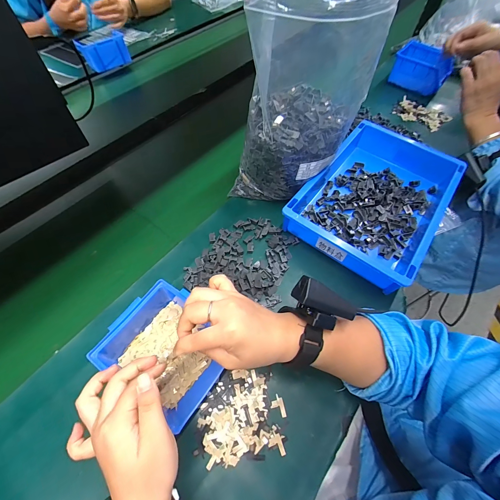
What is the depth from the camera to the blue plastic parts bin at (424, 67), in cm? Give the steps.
Edges: (396, 54), (450, 74)
True size parallel to the image plane ≈ 16.2 cm
Apparent size = sqrt((450 - 396)^2 + (74 - 54)^2) = 58 px
Focal length ≈ 250 px
Depth = focal length * true size / apparent size = 250 * 16.2 / 58 = 69.8 cm
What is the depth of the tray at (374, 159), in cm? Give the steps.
Edges: (405, 137), (344, 267)
True size parallel to the image plane ≈ 26.5 cm
Apparent size = sqrt((405 - 344)^2 + (267 - 137)^2) = 144 px
Depth = focal length * true size / apparent size = 250 * 26.5 / 144 = 46.0 cm
